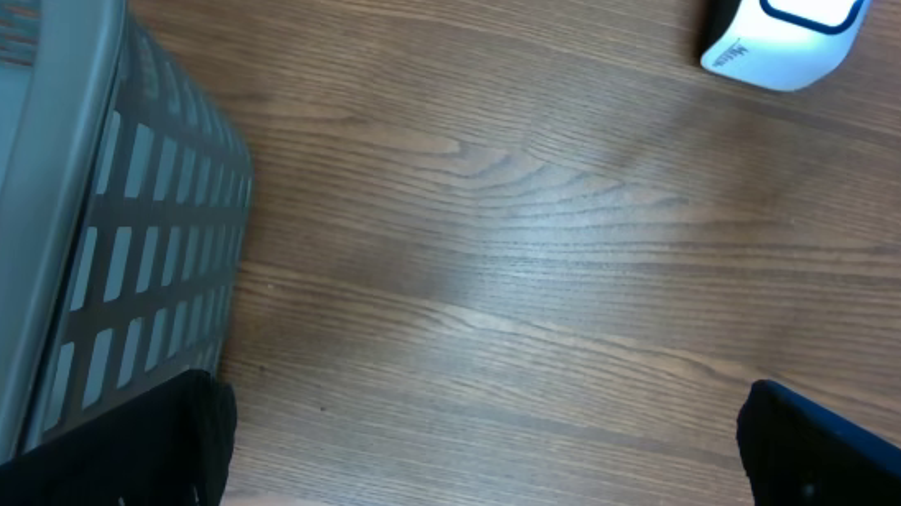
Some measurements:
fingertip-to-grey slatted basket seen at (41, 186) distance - 123 millimetres
